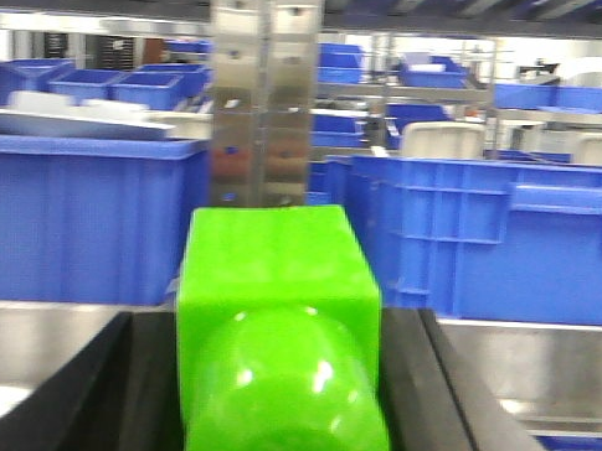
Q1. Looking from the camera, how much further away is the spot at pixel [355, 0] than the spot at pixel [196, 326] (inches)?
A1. 44.2

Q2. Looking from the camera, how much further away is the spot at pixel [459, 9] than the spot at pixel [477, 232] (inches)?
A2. 25.8

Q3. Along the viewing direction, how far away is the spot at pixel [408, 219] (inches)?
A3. 22.9

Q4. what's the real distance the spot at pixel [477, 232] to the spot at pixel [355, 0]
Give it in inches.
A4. 30.6

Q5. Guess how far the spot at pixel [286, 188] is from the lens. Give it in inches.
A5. 24.2

